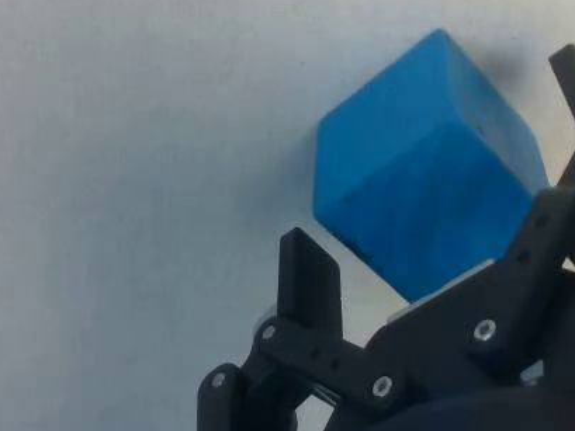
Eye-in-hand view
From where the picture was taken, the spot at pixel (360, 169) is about 0.230 m away.
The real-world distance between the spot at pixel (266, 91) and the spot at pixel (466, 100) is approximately 0.068 m.
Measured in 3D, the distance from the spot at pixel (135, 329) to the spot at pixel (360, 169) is 0.144 m.
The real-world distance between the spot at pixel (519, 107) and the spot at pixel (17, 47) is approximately 0.153 m.
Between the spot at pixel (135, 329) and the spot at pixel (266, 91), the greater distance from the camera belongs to the spot at pixel (135, 329).
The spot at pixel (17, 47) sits 0.266 m from the camera.
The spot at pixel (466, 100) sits 0.227 m from the camera.
